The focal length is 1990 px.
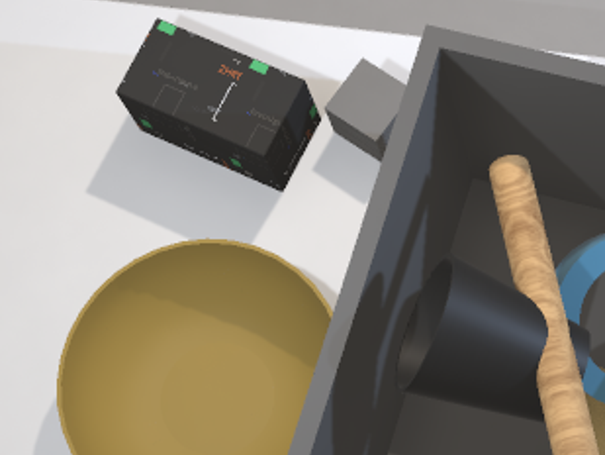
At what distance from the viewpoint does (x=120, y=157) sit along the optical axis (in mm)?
1427

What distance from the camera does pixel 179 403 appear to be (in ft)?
4.445

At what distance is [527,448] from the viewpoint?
1.304 meters

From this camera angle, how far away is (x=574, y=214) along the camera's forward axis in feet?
4.435

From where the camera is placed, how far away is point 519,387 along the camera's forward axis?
1.112m

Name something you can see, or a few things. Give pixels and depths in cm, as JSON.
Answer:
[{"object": "bowl", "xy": [190, 379], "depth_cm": 135.9}, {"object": "cup", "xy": [478, 344], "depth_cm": 110.0}, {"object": "block", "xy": [367, 108], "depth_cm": 135.9}]

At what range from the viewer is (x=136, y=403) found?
1357mm

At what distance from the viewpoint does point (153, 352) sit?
4.484 ft
